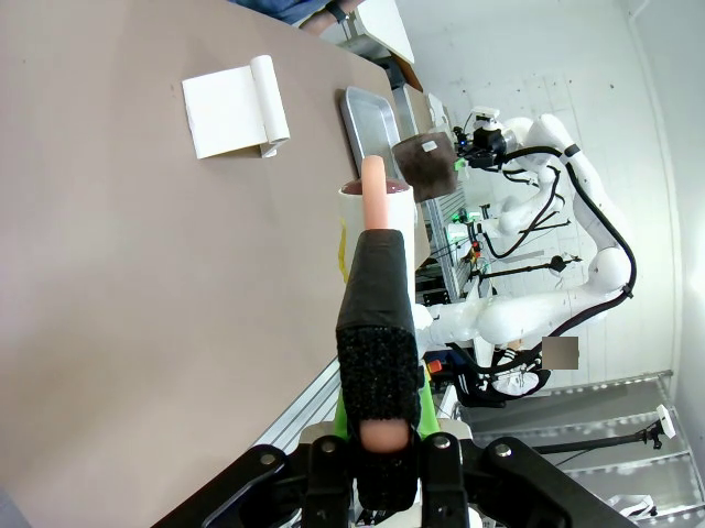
closer one (point 534,118, point 327,384): Point 327,384
point 479,312 / point 231,458 distance: 31.7 inches
farther-by point 260,388 vs point 142,343: 5.4 inches
